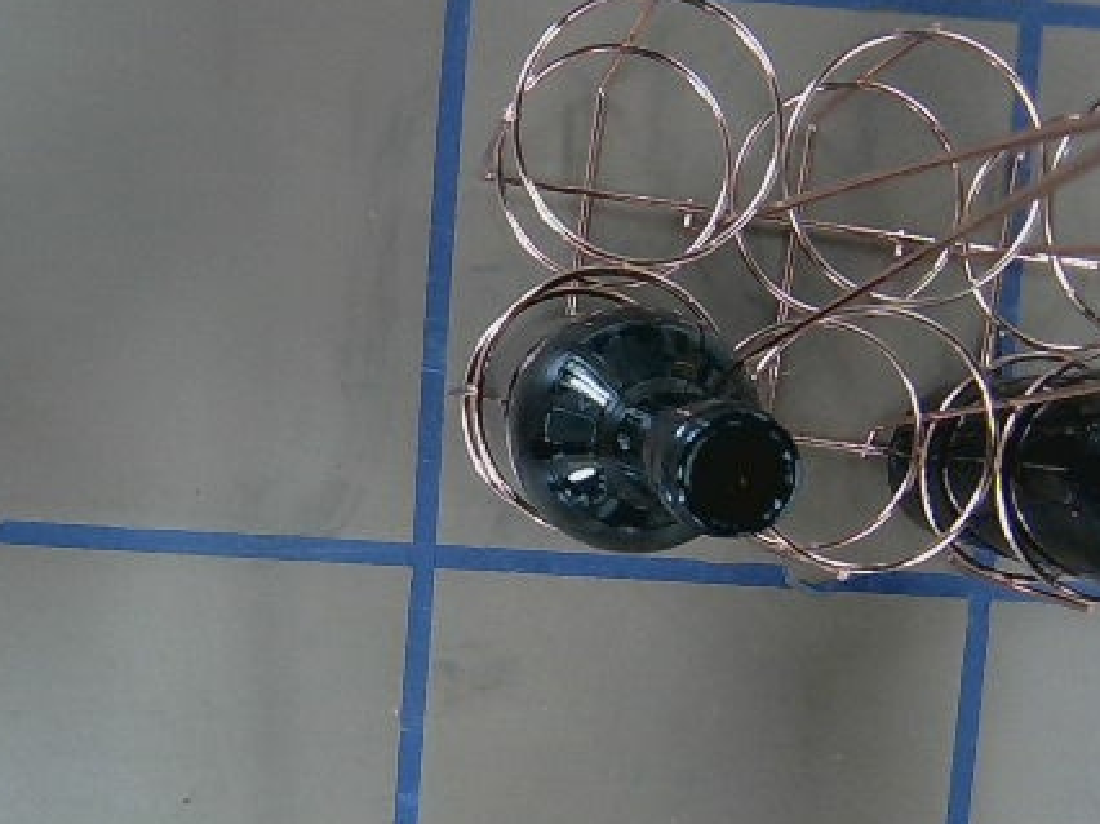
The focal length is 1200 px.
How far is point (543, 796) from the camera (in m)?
0.505
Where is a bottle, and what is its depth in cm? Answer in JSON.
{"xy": [662, 453], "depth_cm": 25.6}
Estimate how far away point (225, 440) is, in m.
0.488
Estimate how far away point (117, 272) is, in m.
0.480
